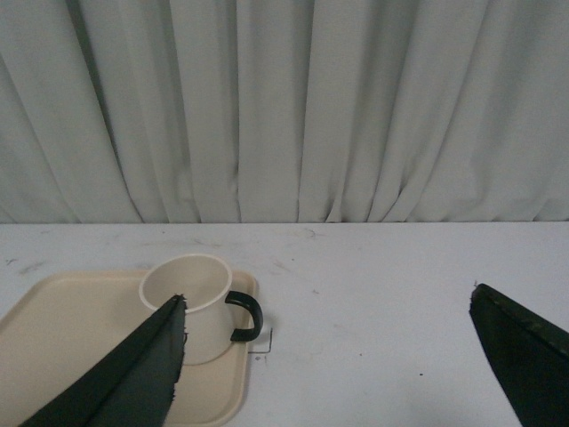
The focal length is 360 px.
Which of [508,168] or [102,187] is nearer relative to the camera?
[508,168]

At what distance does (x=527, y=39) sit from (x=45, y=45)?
2.009 feet

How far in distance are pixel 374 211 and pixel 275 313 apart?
10.48 inches

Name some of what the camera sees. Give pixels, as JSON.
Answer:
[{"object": "mug", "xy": [191, 303]}]

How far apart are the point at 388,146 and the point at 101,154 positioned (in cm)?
43.8

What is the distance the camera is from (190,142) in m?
0.524

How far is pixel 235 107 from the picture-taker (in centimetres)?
49.8

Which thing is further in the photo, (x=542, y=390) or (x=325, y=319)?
(x=325, y=319)

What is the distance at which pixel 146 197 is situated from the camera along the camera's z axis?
60.6cm

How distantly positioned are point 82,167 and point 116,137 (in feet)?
0.271

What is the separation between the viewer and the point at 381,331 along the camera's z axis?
1.391ft

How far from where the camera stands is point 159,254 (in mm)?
560

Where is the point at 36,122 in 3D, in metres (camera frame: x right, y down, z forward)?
(-0.360, -0.139, 0.509)

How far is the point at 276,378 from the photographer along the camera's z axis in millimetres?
371

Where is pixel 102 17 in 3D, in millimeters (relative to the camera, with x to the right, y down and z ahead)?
(-232, -255, 446)

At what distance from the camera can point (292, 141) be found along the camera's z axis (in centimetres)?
53.0

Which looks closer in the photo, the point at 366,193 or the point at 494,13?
the point at 494,13

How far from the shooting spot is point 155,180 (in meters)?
0.584
